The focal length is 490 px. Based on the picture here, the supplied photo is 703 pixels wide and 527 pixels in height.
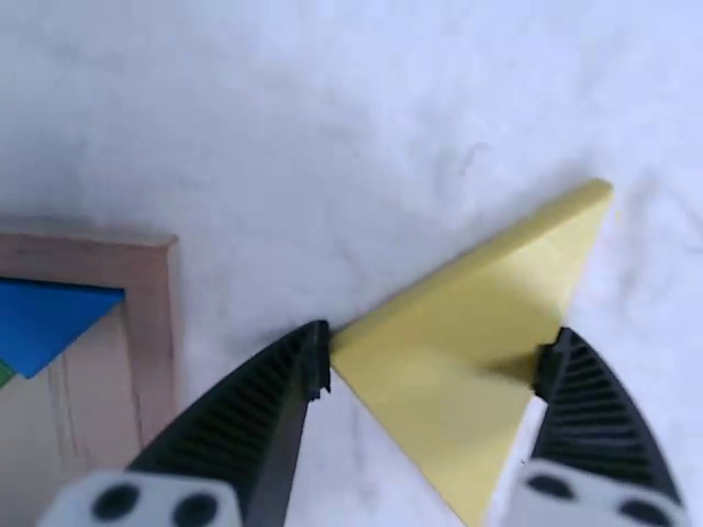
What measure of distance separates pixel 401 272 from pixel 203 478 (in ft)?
0.18

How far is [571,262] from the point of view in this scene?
4.11 inches

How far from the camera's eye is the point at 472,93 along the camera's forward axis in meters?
0.10

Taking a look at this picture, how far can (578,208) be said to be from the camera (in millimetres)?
100

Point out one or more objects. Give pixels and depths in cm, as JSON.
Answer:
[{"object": "tray", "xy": [155, 298], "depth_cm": 10.6}, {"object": "yellow triangle", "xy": [472, 379], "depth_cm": 11.6}]

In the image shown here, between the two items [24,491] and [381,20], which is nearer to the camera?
[381,20]

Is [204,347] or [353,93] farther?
[204,347]

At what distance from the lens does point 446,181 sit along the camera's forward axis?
10.2cm

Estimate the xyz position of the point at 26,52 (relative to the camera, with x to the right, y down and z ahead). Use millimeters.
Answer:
(-64, -41, 95)

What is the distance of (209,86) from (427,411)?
0.09 m

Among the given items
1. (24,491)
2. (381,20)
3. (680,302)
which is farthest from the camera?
(24,491)

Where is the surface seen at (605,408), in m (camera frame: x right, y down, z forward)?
(0.045, 0.027, 0.092)

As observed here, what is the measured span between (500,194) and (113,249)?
0.08 metres

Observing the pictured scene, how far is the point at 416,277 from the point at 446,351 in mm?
18

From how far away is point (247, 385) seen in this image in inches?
3.90

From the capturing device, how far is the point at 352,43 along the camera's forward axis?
0.303 ft

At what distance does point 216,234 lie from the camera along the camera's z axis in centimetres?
10.8

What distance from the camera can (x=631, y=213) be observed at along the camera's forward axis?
104 mm
